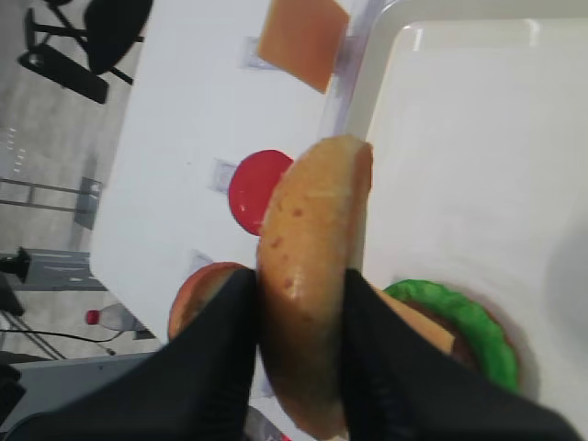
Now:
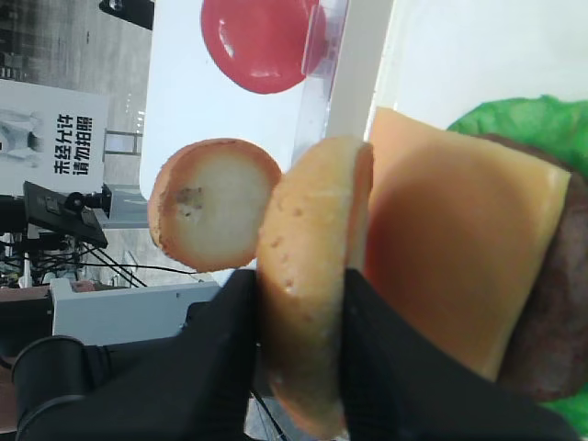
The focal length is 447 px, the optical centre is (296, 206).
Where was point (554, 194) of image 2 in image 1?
[447, 346]
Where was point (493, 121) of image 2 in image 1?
[415, 290]
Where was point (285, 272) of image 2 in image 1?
moved
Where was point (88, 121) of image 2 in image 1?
out of view
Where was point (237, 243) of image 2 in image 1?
hidden
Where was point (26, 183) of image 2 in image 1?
out of view
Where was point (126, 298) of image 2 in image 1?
[46, 369]
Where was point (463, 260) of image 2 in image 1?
hidden
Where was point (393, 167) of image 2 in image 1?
hidden
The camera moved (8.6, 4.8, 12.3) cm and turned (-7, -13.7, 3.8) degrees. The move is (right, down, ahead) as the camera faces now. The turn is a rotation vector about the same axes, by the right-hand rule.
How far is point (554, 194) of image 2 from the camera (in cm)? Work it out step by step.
Match in image 1: (447, 346)
Lens distortion: small
With the camera's turn undone = (447, 346) rotated by (7, 13.7, -3.8) degrees = (581, 286)
Shift in y = 286 - 194 = 92 px
Pixels from centre = 286 - 206 = 80 px
Depth = (focal length × move down - pixels from centre × move ahead) / shift = (447 × 4.8 - 80 × 12.3) / 92 = (2145.6 - 984) / 92 = 1161.6 / 92 = 12.6 cm
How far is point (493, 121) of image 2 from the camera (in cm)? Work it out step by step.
Match in image 1: (415, 290)
Lens distortion: small
With the camera's turn undone = (415, 290) rotated by (7, 13.7, -3.8) degrees = (541, 227)
Shift in y = 227 - 121 = 106 px
Pixels from centre = 227 - 206 = 21 px
Depth = (focal length × move down - pixels from centre × move ahead) / shift = (447 × 4.8 - 21 × 12.3) / 106 = (2145.6 - 258.3) / 106 = 1887.3 / 106 = 17.8 cm
